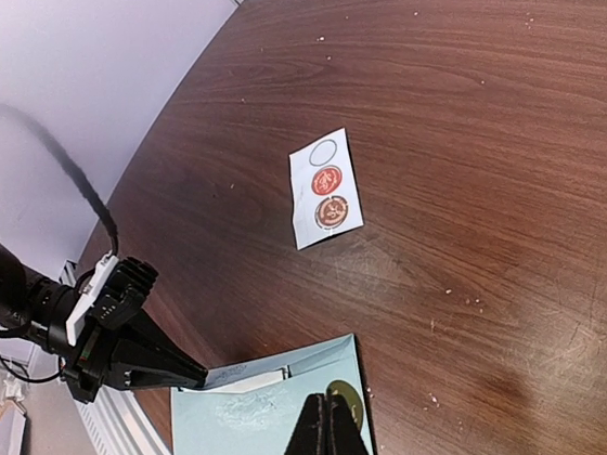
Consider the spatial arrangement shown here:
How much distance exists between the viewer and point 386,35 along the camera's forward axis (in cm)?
38.7

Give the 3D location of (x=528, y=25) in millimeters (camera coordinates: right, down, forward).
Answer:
(221, -199, 277)

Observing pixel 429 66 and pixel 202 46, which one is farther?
pixel 202 46

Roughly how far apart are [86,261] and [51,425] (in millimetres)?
323

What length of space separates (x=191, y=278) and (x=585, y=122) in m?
0.419

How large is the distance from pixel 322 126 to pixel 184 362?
26.9 centimetres

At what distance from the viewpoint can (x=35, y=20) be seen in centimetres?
48.6

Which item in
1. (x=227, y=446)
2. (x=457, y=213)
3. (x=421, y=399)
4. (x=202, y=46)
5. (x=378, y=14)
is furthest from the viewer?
(x=202, y=46)

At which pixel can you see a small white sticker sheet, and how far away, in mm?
[324,186], 342 mm

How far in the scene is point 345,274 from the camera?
0.294 meters

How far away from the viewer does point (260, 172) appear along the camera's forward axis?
1.345 feet

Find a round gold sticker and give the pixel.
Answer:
[347, 392]

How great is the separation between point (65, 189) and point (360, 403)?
0.675 m

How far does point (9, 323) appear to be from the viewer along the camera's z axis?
0.706ft

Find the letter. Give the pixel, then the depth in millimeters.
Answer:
(252, 382), 301 millimeters

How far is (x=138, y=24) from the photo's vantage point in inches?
25.02

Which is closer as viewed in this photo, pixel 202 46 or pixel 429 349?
pixel 429 349

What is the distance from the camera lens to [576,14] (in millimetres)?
248

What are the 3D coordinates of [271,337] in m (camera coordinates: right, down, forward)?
(-0.028, 0.096, 0.311)

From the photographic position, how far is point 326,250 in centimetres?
31.5

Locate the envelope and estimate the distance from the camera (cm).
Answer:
[259, 423], 28.0 cm
